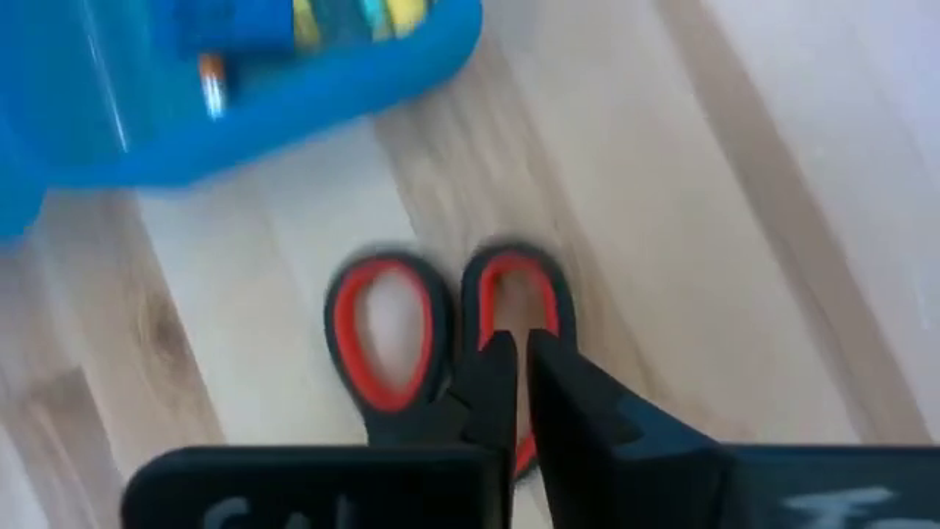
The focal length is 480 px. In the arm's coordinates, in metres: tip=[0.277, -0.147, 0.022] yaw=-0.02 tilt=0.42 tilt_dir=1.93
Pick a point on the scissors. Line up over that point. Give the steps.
Scissors: pixel (442, 331)
Spot straight below the gripper: (527, 336)
Gap right in the picture ≈ -0.023 m
Gap up in the picture ≈ 0.003 m
Picture right, in the arm's axes = (cos(yaw), sin(yaw)) = (cos(-0.02), sin(-0.02)) = (1.000, -0.020)
Picture up, in the arm's axes = (-sin(yaw), cos(yaw)) = (0.020, 1.000)
Move = gap right × picture right + gap up × picture up = -0.023 × (1.000, -0.020) + 0.003 × (0.020, 1.000) = (-0.023, 0.003) m
Target = tip + move = (0.277, -0.147) + (-0.023, 0.003) = (0.254, -0.144) m
Length of the move = √((-0.023)² + 0.003²) = 0.023 m
Lined up before the move (within 0.02 m)? 0.023 ≥ 0.02, so no
